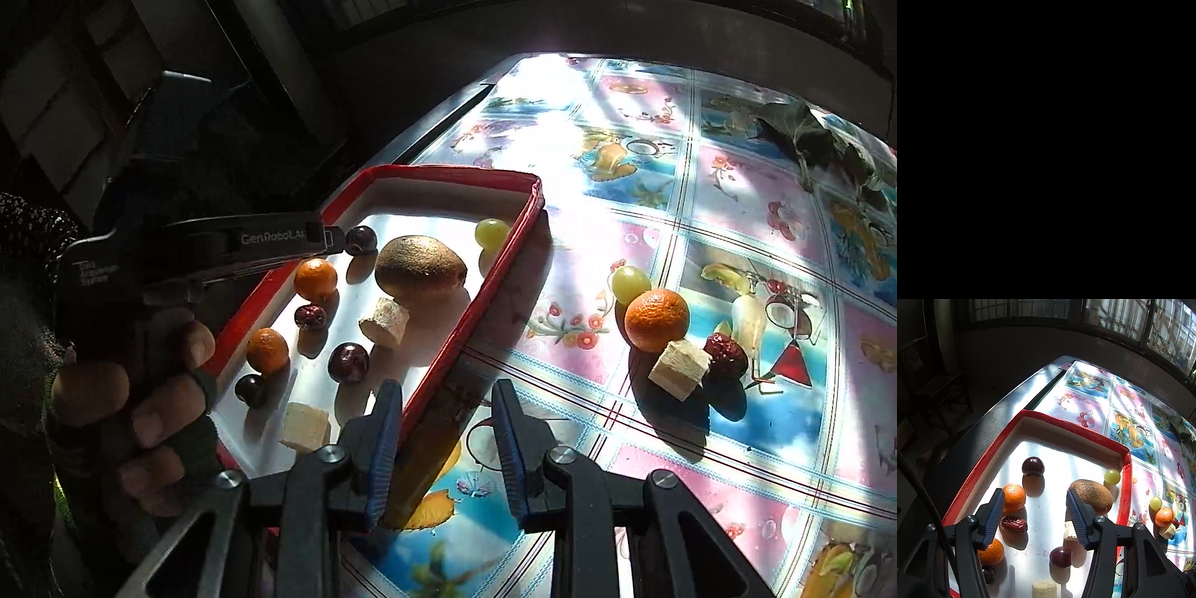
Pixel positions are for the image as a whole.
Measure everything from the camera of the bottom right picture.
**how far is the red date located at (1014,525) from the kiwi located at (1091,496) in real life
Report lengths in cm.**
9.2

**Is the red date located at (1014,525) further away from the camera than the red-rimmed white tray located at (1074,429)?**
nope

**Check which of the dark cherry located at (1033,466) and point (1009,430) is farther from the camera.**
point (1009,430)

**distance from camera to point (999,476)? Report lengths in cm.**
19.1

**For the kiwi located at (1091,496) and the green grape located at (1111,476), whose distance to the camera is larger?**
green grape

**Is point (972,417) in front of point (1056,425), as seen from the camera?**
nope

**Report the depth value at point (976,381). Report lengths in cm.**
153.9

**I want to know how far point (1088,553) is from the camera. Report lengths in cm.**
14.0

